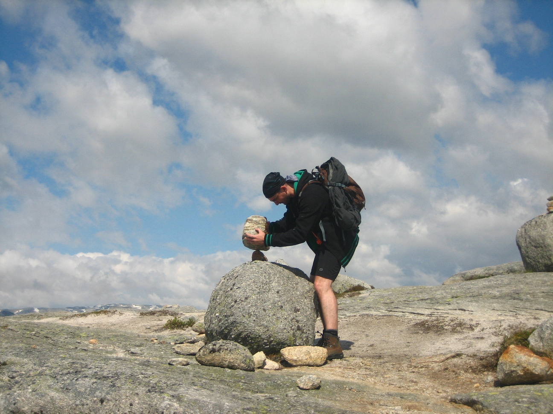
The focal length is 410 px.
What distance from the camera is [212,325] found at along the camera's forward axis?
744 centimetres

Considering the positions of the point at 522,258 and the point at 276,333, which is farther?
the point at 522,258

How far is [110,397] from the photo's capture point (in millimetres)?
4582

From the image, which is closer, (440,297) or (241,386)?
(241,386)

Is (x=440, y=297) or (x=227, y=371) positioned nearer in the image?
(x=227, y=371)

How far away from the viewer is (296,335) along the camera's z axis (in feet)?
23.7

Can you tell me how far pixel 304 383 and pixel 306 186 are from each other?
11.4ft

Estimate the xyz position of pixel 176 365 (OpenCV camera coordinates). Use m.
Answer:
(-1.54, 2.42, 6.21)

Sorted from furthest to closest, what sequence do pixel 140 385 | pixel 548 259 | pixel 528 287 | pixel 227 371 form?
1. pixel 548 259
2. pixel 528 287
3. pixel 227 371
4. pixel 140 385

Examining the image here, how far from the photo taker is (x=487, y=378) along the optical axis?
6.28 m

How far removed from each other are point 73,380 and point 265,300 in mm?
3274

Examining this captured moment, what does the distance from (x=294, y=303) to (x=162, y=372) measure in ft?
8.79

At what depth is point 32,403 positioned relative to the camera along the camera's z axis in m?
4.48

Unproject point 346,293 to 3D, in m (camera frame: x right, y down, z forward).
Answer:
(4.01, 4.99, 23.34)

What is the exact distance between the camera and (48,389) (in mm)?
4664

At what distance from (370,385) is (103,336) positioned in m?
5.57

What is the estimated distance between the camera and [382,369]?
7.18 m

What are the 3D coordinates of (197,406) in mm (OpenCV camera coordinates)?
(-865, 2189, 4438)

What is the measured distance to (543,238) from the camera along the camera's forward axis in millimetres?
16828

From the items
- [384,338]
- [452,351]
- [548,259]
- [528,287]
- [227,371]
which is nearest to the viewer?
[227,371]

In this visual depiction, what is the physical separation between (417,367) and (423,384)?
3.42 feet

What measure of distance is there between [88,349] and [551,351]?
7451 mm

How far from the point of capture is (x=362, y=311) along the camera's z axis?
12.7 meters
